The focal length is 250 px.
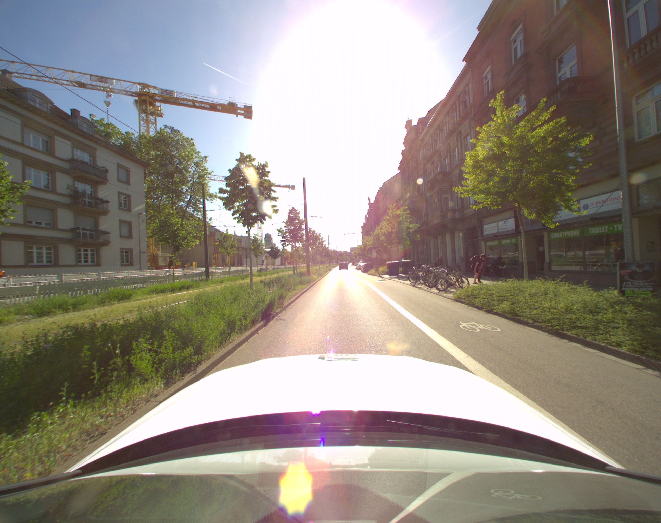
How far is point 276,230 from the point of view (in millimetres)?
19071

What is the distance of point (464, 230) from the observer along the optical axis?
71.1ft

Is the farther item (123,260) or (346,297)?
(123,260)

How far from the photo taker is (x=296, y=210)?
19399 mm

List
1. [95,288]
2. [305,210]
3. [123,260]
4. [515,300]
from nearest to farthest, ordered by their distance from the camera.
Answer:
[515,300]
[95,288]
[305,210]
[123,260]

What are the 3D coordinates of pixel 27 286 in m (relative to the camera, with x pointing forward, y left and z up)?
(10.81, 13.44, -1.16)

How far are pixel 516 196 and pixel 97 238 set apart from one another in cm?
3456

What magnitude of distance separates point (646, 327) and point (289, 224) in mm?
17306

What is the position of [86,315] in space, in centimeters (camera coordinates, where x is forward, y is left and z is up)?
(907, 914, -201)

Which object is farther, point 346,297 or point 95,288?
point 95,288

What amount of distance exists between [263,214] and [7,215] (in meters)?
10.0

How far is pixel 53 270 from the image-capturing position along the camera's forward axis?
2123 centimetres

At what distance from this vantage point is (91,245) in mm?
24527

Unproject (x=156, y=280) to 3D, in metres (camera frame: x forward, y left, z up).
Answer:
(18.61, 13.42, -1.51)

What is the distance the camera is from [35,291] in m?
11.1

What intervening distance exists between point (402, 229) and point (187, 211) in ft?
112

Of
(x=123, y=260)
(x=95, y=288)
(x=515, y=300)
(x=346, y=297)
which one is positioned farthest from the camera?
(x=123, y=260)

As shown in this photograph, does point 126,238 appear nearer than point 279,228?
No

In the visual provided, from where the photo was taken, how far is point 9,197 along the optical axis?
909 centimetres

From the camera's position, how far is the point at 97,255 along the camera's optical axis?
2510 cm

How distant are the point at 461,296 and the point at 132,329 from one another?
9389 mm

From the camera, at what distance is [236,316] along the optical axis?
5226mm

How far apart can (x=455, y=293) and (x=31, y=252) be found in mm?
31529
